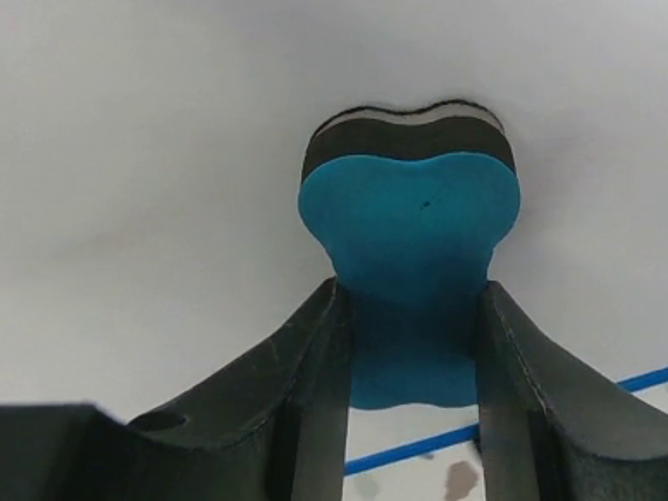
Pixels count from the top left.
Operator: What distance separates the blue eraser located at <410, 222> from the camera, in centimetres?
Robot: 11.9
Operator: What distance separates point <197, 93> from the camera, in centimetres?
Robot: 12.9
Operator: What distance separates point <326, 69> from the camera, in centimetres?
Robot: 12.6
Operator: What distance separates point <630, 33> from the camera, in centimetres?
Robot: 12.1
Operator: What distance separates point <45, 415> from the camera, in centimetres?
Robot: 3.7
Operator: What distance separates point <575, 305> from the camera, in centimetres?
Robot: 16.5
